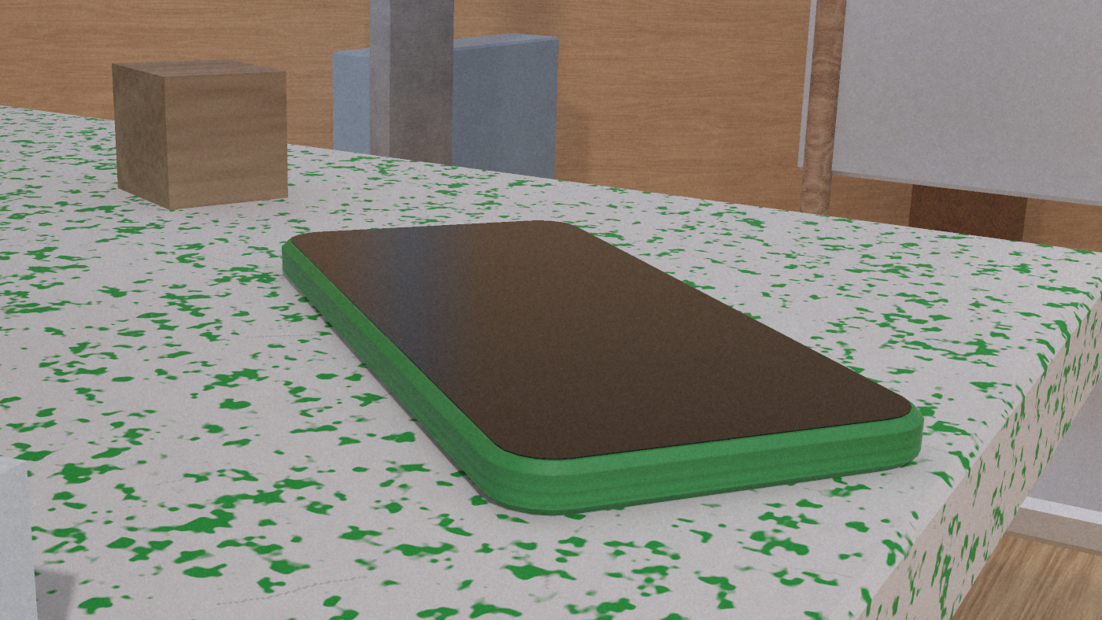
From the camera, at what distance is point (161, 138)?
0.37 m

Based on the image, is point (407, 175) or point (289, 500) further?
point (407, 175)

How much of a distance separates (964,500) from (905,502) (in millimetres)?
24

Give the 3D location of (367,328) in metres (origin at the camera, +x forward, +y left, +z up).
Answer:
(0.250, 0.033, -0.003)

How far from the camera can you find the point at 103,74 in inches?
97.46

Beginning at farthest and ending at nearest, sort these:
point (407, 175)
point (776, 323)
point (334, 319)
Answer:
point (407, 175) > point (776, 323) > point (334, 319)

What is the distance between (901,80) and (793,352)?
110.5cm

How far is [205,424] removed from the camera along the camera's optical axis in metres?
0.22

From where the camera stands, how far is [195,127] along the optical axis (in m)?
0.38

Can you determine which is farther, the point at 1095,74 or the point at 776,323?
the point at 1095,74

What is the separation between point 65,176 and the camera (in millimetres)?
418

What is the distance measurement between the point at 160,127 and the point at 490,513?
0.717ft

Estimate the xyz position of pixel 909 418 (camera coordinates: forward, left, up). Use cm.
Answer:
(21.3, -5.4, -1.6)

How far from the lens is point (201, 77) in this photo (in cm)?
37.4

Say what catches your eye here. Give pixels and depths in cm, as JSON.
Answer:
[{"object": "cube", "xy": [200, 132], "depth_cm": 37.7}]

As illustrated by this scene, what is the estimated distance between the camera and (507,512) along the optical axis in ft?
0.63

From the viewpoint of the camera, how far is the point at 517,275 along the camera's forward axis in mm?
287

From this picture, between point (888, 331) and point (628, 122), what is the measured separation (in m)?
2.52
